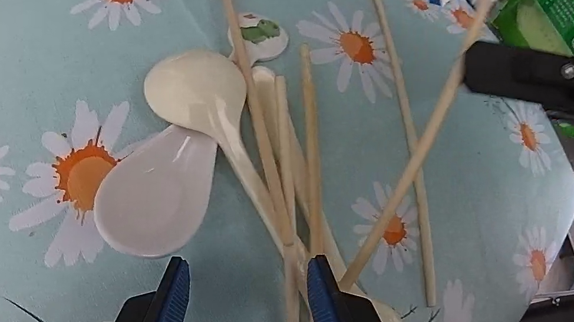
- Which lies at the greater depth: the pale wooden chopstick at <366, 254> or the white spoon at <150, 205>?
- the pale wooden chopstick
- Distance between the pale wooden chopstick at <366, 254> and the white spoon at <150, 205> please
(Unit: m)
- 0.091 m
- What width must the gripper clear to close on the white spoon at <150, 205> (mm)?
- 37 mm
